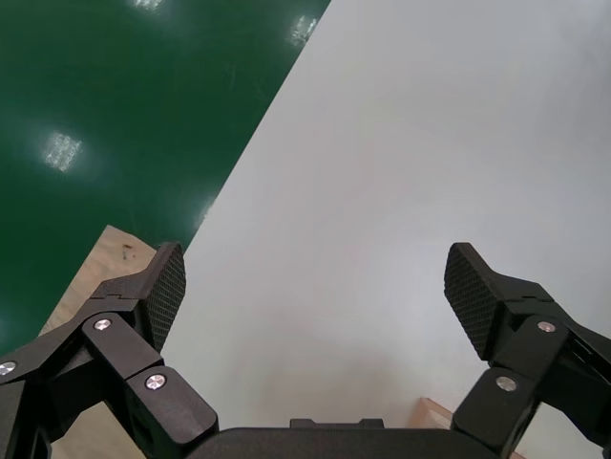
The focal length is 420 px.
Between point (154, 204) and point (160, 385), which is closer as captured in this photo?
point (160, 385)

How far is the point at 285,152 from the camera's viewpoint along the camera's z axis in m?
0.448

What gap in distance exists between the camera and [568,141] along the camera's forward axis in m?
0.420

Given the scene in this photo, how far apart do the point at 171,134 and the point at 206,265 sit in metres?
0.157

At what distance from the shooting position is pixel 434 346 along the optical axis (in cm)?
39.4

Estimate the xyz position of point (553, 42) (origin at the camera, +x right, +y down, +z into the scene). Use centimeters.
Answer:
(25.9, -19.5, 44.2)

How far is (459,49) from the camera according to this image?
0.452 meters

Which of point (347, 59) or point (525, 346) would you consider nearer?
point (525, 346)

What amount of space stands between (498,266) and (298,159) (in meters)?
0.226

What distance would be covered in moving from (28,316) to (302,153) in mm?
349

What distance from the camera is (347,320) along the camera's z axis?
406 millimetres

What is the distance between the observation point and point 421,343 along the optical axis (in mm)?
395

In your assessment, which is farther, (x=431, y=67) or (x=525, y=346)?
(x=431, y=67)

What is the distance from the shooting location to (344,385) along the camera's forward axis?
1.295 ft

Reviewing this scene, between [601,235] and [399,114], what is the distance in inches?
8.88

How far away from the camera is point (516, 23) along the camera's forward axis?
45.1 centimetres

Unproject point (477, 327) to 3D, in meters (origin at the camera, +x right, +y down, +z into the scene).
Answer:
(0.056, 0.032, 0.136)

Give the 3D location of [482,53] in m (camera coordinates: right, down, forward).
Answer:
(0.188, -0.188, 0.448)

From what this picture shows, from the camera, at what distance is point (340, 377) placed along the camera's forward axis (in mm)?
397

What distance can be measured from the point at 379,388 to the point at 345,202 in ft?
0.605

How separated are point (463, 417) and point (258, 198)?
0.379 meters
